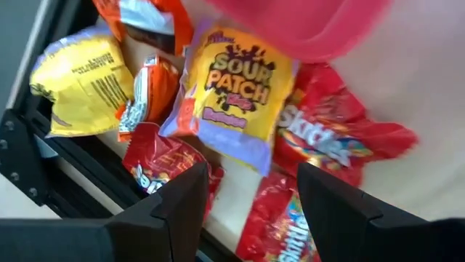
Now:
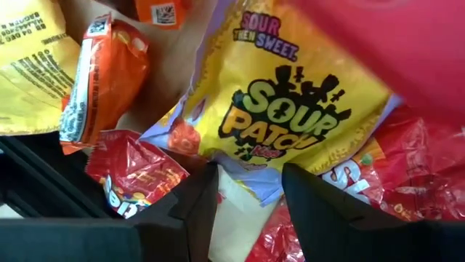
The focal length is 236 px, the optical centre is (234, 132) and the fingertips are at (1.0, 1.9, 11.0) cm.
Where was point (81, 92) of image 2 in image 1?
[143, 97]
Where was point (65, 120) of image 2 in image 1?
[132, 115]
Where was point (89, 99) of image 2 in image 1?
[148, 101]
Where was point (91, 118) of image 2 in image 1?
[148, 113]
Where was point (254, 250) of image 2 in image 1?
[251, 217]
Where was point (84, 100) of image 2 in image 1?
[145, 102]
